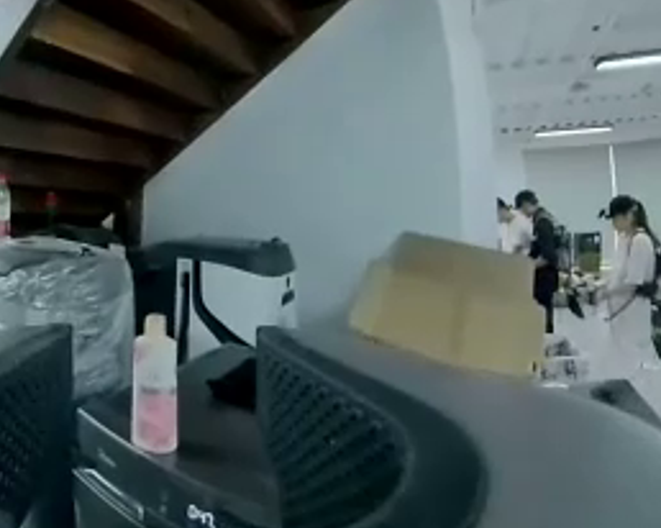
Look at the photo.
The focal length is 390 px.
Which is at a greater distance from the camera, pixel (26, 160) or pixel (482, 180)? Answer in a sentence.
It's pixel (482, 180).

Any idea how far pixel (521, 1) is from pixel (96, 208)? Answer in a sentence.
I get 2.89 metres.

Straight-line distance, pixel (352, 206) to pixel (26, 160)? Tell me briefly.
~1.57 metres

Estimate depth: pixel (96, 208). Tell me briefly.
Approximately 2.06 metres.

Of pixel (521, 1) and pixel (388, 331), which lies nearer to the camera? Answer in a sentence.
It looks like pixel (388, 331) is nearer.

How far away from the viewer does pixel (283, 121) sit? Tell me briefly.
Roughly 1.83 metres.

